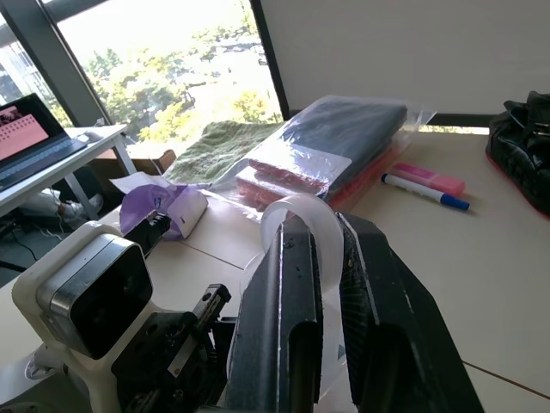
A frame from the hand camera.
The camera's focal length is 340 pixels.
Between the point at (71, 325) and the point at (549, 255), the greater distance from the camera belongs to the point at (549, 255).
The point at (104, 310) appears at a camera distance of 13.4 cm.
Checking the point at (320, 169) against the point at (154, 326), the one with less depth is the point at (154, 326).
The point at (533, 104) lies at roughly 41.4 cm from the camera.
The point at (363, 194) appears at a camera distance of 49.0 cm.
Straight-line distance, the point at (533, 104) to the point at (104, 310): 50.8 cm.
